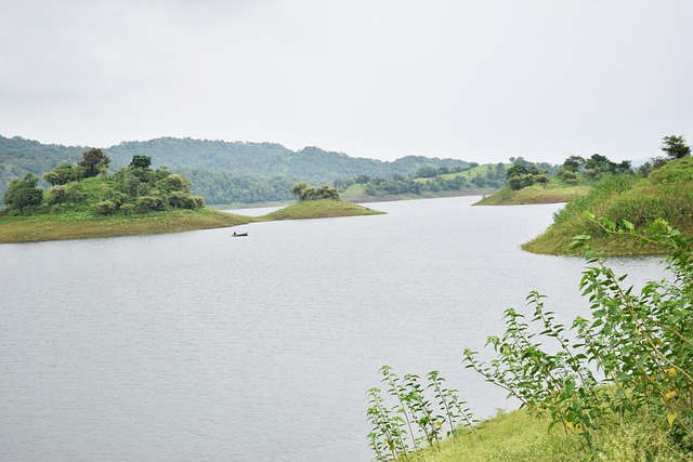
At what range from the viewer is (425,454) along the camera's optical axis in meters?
13.0

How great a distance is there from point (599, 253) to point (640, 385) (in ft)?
7.03

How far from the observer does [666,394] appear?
7734mm

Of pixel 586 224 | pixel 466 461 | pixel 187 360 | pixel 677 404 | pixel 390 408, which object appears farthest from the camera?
pixel 586 224

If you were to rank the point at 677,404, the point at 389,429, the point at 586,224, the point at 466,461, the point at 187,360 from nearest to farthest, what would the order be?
1. the point at 677,404
2. the point at 466,461
3. the point at 389,429
4. the point at 187,360
5. the point at 586,224

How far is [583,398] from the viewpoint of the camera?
8492mm

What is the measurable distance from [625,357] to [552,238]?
176ft

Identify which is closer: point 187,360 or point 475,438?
point 475,438

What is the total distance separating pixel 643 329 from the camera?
7734 mm

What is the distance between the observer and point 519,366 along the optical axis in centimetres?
1116

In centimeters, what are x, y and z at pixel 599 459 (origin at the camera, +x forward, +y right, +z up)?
(828, 356, -322)

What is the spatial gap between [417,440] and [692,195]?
4439 centimetres

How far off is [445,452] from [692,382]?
592 centimetres

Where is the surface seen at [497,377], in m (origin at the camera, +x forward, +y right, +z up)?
(11.54, 2.96, -2.87)

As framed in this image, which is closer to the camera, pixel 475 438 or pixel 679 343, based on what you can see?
pixel 679 343

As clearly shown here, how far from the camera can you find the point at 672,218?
159 ft

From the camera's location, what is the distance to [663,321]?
763 cm

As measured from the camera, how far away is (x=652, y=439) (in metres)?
8.30

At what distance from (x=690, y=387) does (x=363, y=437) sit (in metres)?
10.8

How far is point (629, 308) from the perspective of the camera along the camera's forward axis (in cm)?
705

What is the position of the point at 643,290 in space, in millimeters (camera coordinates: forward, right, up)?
(6934, 3506, -702)

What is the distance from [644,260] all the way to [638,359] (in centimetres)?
4377

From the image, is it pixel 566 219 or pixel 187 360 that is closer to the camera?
pixel 187 360
